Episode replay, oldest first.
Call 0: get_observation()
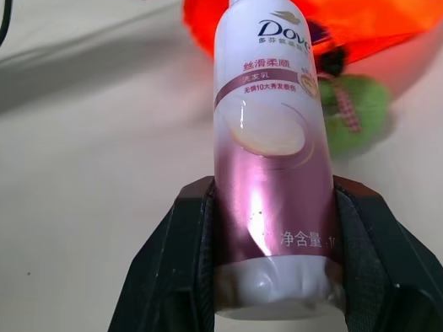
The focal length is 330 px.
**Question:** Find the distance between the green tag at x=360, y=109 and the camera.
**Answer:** approximately 19.9 cm

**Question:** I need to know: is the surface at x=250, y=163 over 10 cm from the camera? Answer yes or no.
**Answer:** no

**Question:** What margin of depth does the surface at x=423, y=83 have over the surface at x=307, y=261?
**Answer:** approximately 16.6 cm

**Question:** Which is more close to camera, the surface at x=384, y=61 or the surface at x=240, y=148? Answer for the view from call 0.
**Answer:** the surface at x=240, y=148

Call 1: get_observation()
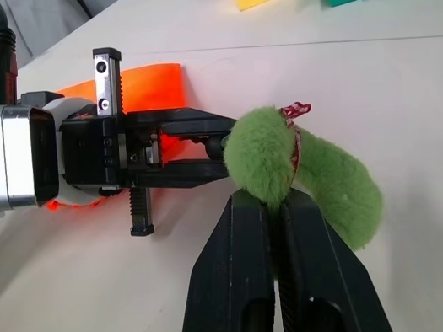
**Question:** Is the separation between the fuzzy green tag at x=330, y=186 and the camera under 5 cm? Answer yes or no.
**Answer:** no

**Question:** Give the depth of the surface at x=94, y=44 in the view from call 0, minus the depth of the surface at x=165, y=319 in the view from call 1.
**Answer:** 12.3 cm

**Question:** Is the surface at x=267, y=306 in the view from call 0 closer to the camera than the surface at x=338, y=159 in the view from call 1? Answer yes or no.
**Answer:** yes

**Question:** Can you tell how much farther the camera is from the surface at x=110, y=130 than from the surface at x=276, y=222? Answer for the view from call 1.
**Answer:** approximately 9.0 cm

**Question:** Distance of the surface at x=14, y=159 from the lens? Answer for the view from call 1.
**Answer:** approximately 13.3 cm

